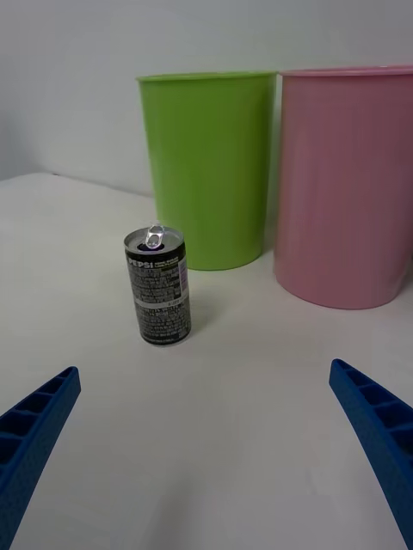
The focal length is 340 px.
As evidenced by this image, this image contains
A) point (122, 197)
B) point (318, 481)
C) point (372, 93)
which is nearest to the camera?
point (318, 481)

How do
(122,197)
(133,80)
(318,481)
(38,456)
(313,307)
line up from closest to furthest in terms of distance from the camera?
(38,456) < (318,481) < (313,307) < (133,80) < (122,197)

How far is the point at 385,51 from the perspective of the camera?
1.222 feet

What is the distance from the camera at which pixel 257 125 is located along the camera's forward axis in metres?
0.363

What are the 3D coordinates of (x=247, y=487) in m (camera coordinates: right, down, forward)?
(0.028, 0.133, 0.212)

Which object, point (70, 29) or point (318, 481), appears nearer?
point (318, 481)

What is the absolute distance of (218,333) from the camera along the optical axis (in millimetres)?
338

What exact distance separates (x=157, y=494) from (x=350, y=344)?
0.211m

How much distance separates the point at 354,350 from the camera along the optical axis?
30.9 centimetres

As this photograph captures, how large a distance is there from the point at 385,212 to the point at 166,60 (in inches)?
16.52

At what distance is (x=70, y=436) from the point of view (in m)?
0.247

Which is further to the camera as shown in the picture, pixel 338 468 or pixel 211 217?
pixel 211 217

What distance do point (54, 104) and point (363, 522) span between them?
32.98 inches

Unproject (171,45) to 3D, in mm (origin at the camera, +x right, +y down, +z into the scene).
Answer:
(-47, -351, 505)

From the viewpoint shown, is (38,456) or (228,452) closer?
(38,456)

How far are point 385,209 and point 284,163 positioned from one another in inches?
4.14

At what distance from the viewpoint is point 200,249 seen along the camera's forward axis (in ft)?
1.397

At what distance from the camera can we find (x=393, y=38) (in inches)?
14.31

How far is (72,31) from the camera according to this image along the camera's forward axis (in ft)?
1.950

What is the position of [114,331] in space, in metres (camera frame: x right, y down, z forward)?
(-0.090, 0.055, 0.345)

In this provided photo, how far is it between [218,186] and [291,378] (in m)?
0.219

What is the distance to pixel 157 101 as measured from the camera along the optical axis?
13.49 inches

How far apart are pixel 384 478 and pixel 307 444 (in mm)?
151
